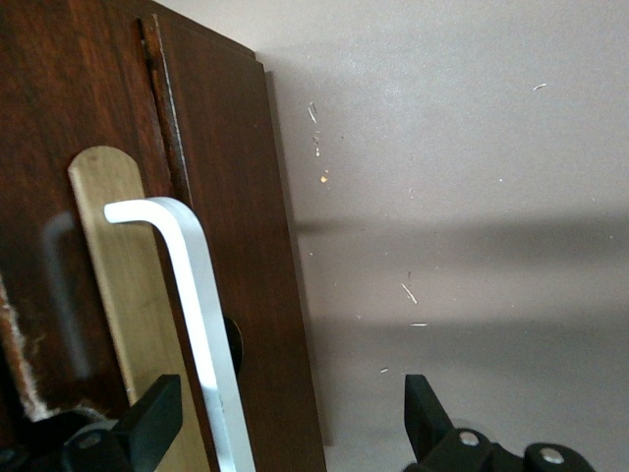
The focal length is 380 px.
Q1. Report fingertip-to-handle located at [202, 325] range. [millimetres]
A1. 52 millimetres.

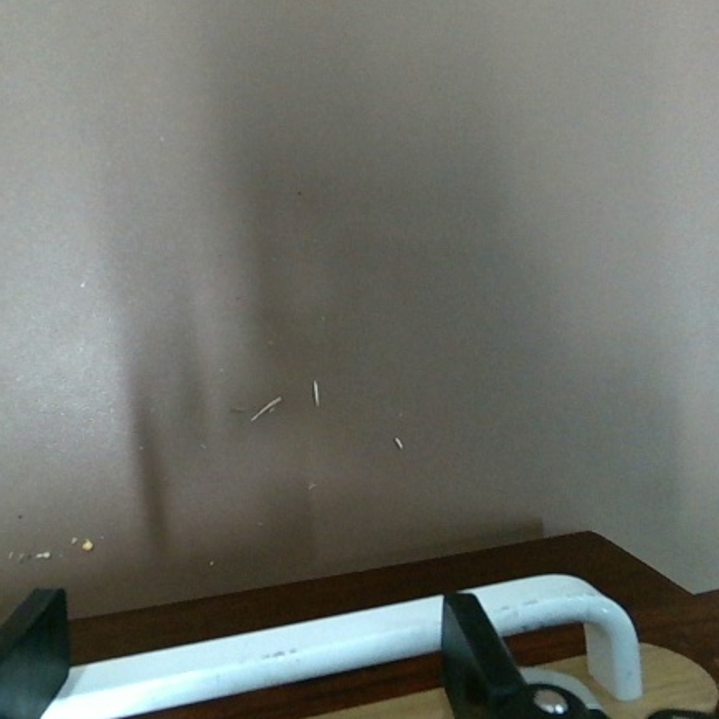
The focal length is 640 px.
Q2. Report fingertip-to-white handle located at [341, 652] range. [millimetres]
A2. 24 millimetres.

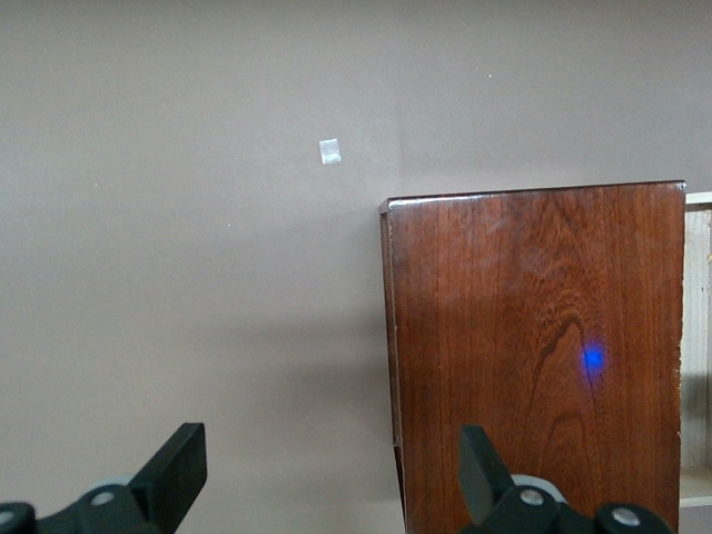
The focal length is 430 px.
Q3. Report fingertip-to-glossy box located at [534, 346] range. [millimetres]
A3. 276 millimetres.

